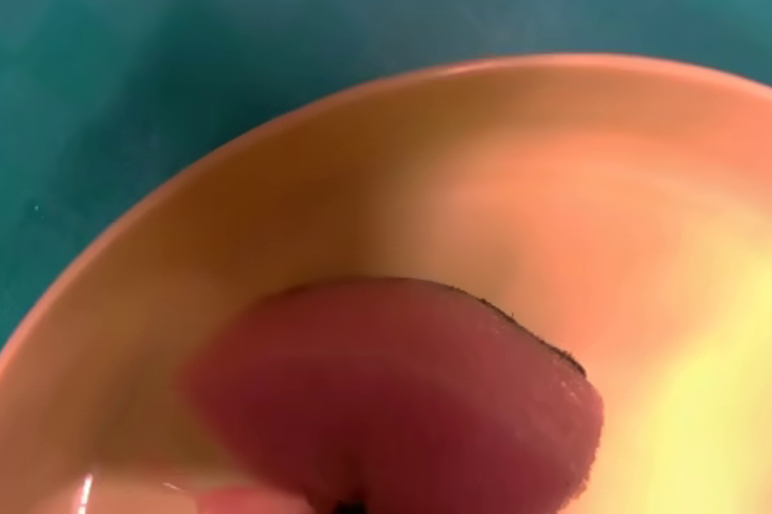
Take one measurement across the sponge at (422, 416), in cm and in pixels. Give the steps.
Physical size ≈ 6.5 cm
Opposite edges: (240, 320), (573, 496)
Size in pixels = √((573 − 240)² + (496 − 320)²) = 377 px
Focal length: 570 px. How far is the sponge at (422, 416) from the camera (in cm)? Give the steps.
Distance from the camera = focal length × physical size / size in pixels = 570 × 6.5 / 377 = 9.8 cm
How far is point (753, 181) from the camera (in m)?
0.094
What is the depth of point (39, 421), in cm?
9.2
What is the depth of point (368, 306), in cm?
9.3
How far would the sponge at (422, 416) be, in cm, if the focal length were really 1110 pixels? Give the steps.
Distance from the camera = focal length × physical size / size in pixels = 1110 × 6.5 / 377 = 19.1 cm
